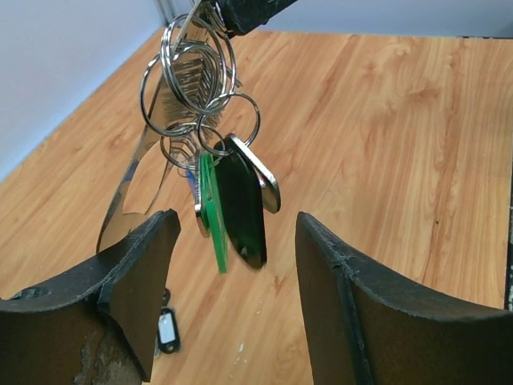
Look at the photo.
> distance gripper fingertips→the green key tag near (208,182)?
2.5 cm
